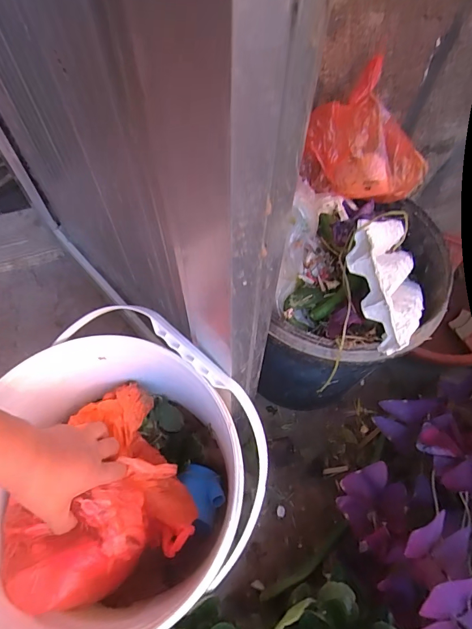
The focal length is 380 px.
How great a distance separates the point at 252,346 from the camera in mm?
330

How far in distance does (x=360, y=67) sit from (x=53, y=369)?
620 mm

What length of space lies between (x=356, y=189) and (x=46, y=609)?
607 millimetres

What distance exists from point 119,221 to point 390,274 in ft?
1.00

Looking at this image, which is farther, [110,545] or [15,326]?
[15,326]

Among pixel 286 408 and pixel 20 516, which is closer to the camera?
pixel 20 516

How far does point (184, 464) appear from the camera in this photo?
1.831ft

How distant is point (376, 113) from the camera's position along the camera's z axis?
0.47 meters

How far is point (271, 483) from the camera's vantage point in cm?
71.8

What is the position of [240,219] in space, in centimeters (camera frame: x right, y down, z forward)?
(0.2, -4.5, 17.9)

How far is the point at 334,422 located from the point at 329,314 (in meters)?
0.38

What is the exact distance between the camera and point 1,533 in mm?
429

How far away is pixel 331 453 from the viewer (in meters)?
0.75

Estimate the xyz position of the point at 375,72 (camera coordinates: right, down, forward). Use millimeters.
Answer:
(204, -354, 561)

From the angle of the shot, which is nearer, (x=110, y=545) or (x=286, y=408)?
(x=110, y=545)

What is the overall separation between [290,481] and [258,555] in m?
0.13

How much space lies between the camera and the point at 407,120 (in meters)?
0.70

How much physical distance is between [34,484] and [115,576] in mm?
154

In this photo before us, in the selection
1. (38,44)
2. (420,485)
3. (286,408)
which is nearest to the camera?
(38,44)

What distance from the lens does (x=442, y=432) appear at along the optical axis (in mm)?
464

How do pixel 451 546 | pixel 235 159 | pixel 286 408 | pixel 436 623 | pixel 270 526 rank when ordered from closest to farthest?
pixel 235 159 < pixel 436 623 < pixel 451 546 < pixel 270 526 < pixel 286 408

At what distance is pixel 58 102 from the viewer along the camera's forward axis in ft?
1.08

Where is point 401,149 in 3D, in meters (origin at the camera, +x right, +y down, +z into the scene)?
(0.218, -0.217, 0.505)
